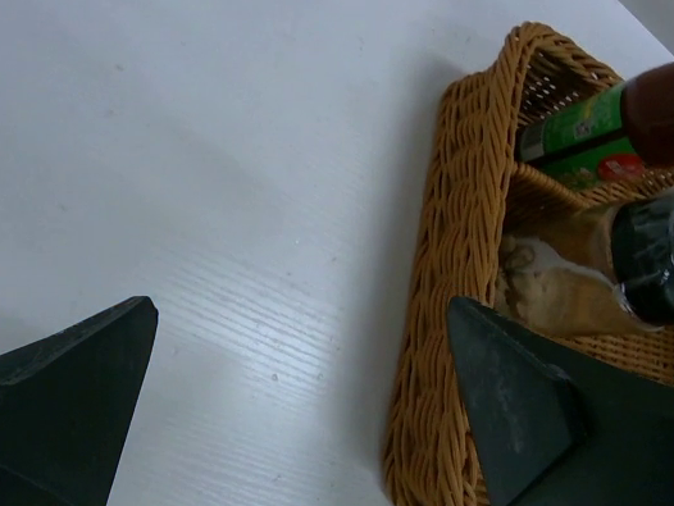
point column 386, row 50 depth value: 316 mm
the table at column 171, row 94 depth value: 240 mm
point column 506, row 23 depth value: 383 mm
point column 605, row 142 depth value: 274 mm
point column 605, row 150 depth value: 276 mm
